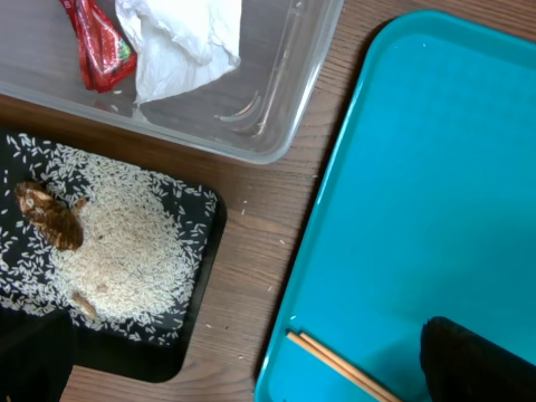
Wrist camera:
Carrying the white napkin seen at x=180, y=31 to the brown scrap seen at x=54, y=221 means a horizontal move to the left in the frame.
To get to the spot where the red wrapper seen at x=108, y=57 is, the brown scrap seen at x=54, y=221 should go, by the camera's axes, 2 in right, 5 in up and 1 in back.
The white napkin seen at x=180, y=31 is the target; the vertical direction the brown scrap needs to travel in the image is up.
